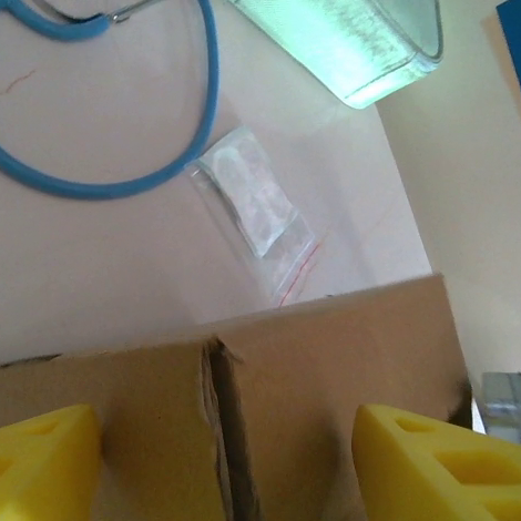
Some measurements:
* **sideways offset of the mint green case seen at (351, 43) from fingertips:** right 11.7 cm
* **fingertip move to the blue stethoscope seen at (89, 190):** left 7.6 cm, up 0.4 cm and forward 17.0 cm
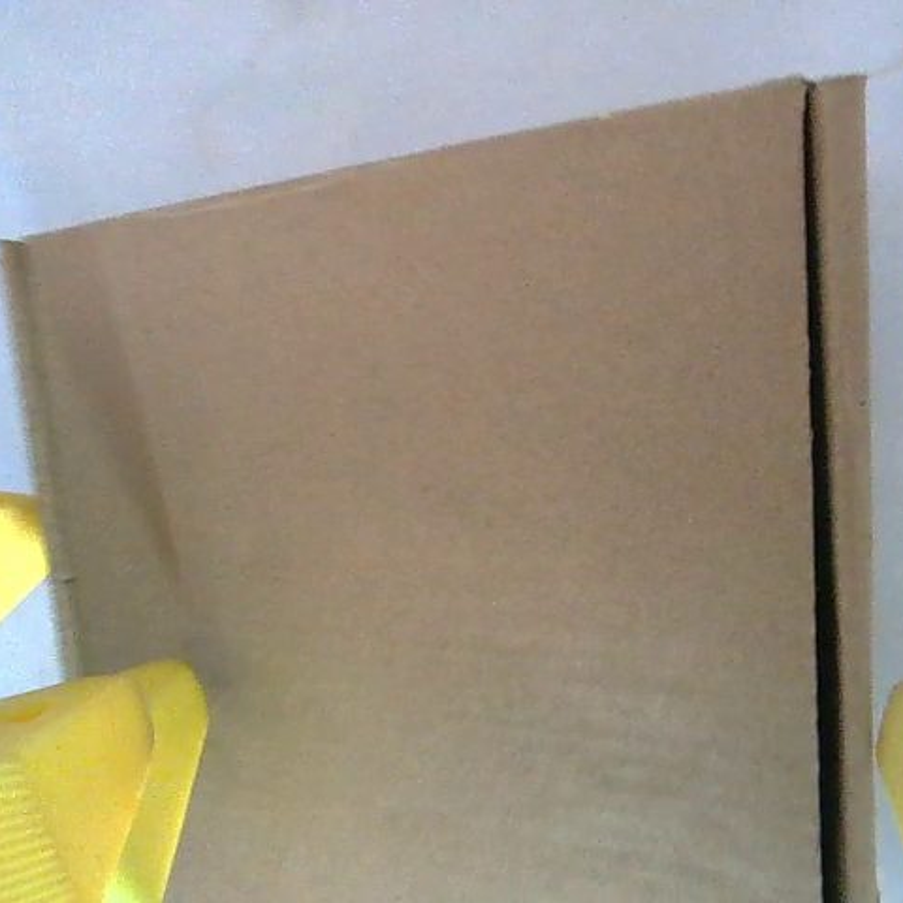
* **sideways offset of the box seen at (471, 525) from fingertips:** left 0.6 cm
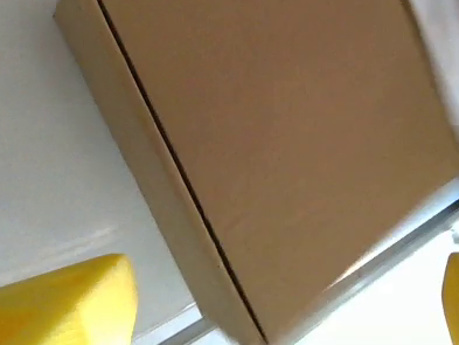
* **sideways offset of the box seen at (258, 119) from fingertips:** left 1.1 cm
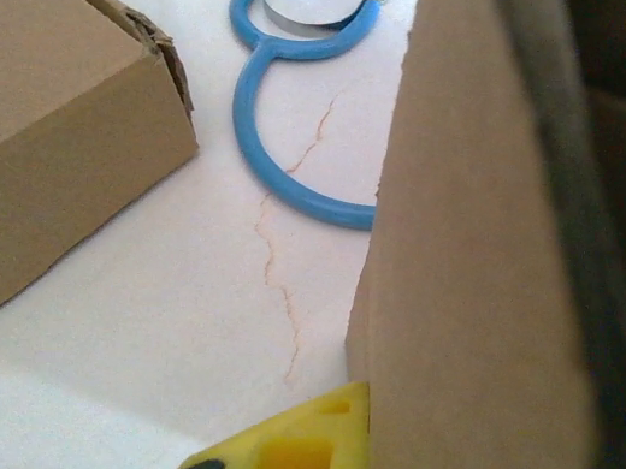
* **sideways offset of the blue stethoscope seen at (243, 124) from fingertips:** left 5.6 cm
